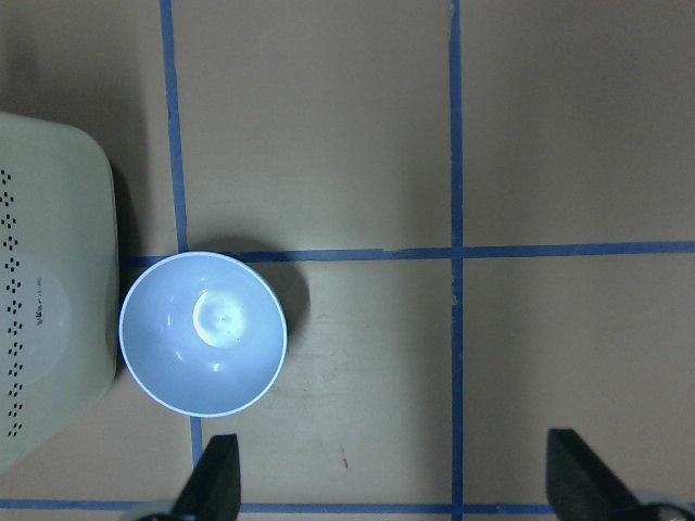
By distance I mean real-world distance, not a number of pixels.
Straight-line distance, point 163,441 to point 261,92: 33.4 cm.
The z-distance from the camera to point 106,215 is 41.9 cm.
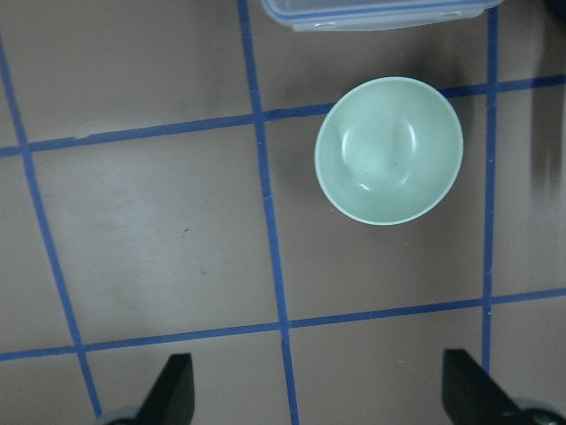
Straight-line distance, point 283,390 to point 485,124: 38.2 cm.
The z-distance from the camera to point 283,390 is 50.5 cm.
